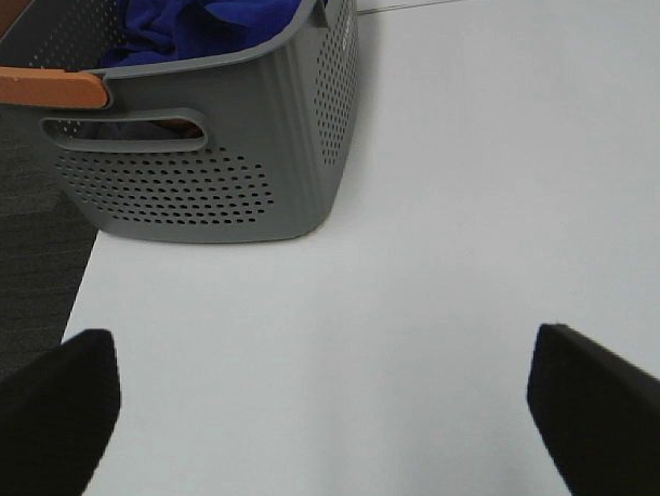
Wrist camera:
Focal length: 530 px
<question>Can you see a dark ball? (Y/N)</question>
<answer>N</answer>
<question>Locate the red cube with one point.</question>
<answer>no red cube in view</answer>
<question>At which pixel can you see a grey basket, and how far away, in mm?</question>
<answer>x=250, y=152, 378 mm</answer>
